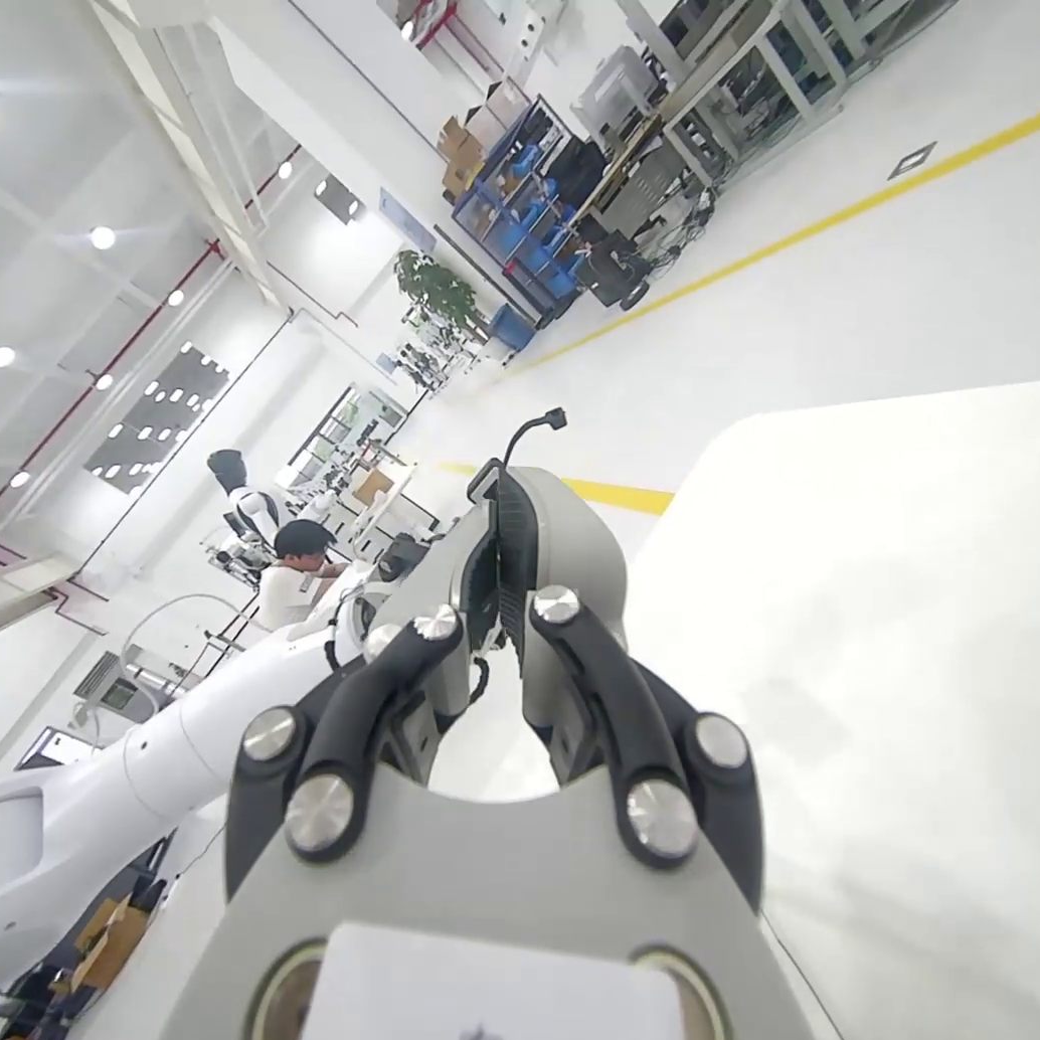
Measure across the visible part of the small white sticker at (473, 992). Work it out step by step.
Real span ≈ 3.5 cm
Edge pixels: (315, 992), (677, 992)
Apparent span = 677 − 315 = 362 px
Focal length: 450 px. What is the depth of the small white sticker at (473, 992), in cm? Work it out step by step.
Distance from the camera = focal length × real span / apparent span = 450 × 3.5 / 362 = 4.4 cm
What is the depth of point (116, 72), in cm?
390.3
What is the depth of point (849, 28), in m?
2.521
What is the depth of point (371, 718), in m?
0.068
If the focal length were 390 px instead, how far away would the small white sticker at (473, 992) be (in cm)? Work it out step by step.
Distance from the camera = focal length × real span / apparent span = 390 × 3.5 / 362 = 3.8 cm
